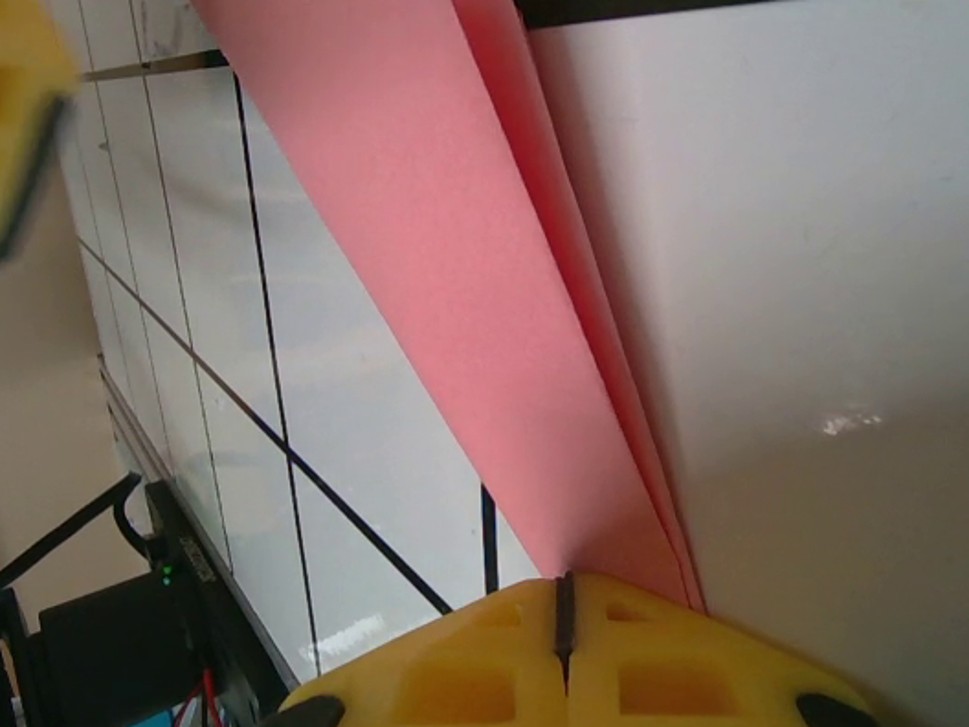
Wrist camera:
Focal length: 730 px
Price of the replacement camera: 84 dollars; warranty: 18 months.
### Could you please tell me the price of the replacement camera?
84 dollars

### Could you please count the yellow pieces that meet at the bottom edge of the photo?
Two

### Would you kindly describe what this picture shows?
Folded pink paper is held between yellow gripper jaws above a glossy white surface with dark lines, with some black equipment at the lower left.

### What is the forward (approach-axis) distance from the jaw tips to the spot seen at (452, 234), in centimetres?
2.0

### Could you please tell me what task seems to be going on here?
A gripper seems to be holding or handling a folded piece of pink paper.

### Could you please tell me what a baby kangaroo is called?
A joey

